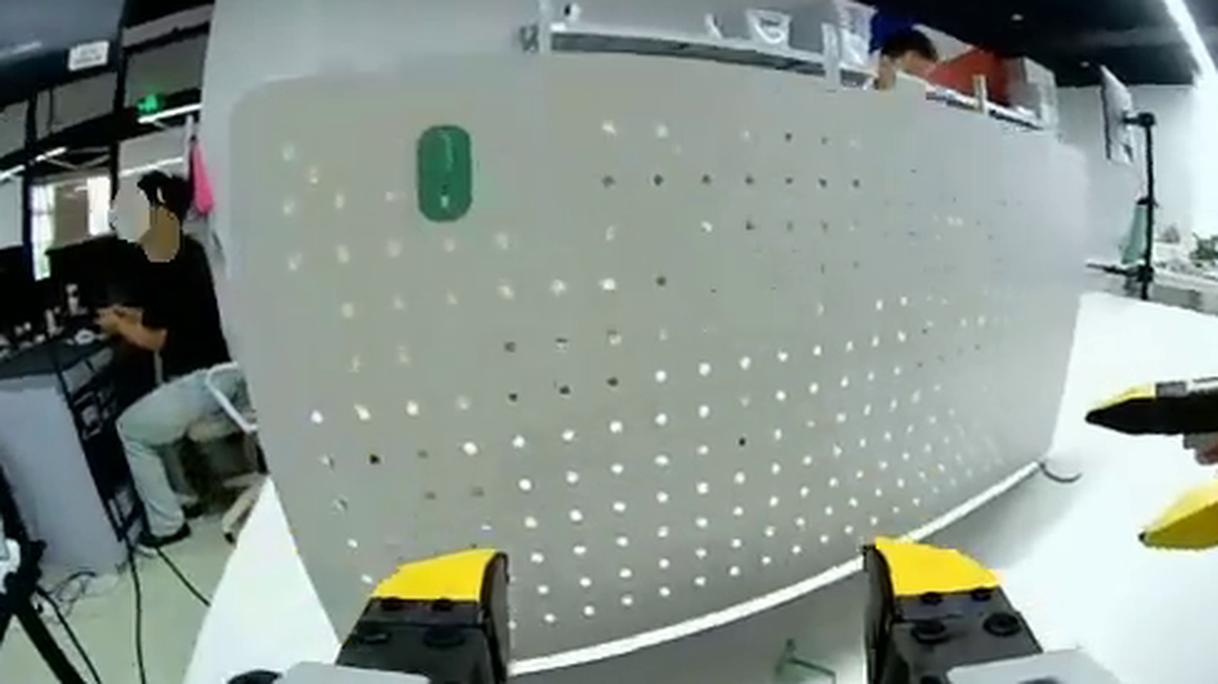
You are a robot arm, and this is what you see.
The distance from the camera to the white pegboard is 27.6 cm.
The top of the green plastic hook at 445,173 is 32.9 cm above the table.
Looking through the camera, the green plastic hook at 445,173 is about 21.6 cm away.
